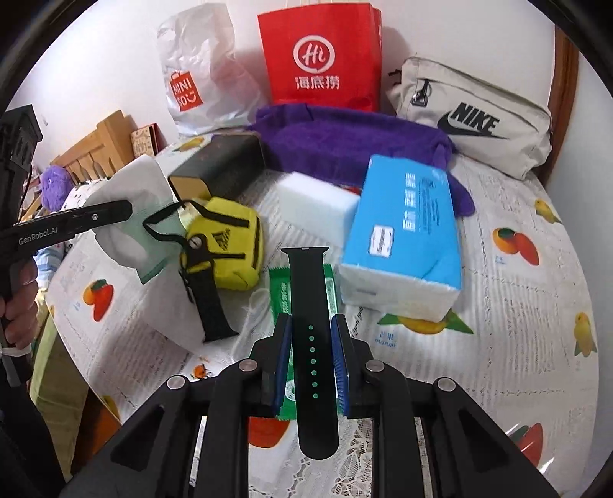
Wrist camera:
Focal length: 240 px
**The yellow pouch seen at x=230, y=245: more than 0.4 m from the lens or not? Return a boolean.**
false

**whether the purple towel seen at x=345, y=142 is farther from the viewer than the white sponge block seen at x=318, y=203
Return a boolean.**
true

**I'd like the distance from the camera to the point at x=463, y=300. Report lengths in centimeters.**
18.4 cm

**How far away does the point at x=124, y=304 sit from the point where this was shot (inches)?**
8.1 in

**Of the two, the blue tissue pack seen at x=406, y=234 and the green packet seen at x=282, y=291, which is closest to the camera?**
the blue tissue pack

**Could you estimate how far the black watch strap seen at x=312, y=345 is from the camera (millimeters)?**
114 mm

